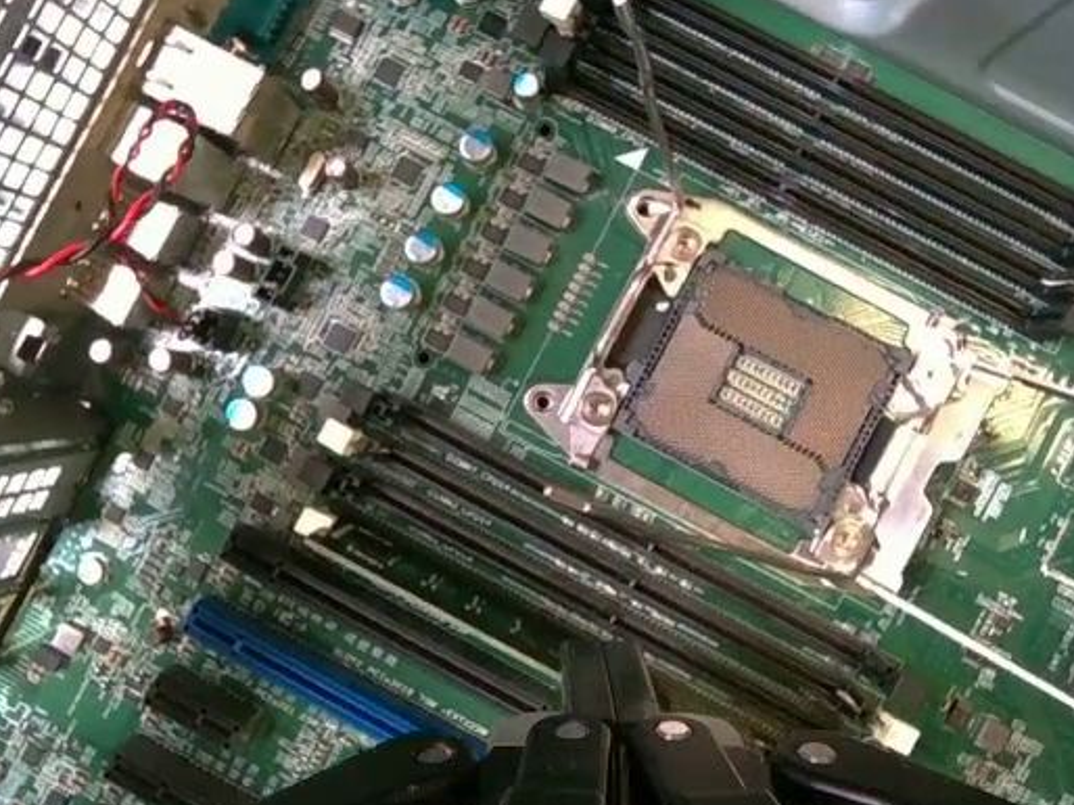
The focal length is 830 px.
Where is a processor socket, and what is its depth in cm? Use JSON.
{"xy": [759, 392], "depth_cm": 20.9}
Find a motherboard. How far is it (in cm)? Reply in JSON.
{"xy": [828, 423], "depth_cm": 20.7}
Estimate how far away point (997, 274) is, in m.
0.207
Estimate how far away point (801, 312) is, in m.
0.207
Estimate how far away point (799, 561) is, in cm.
20.5
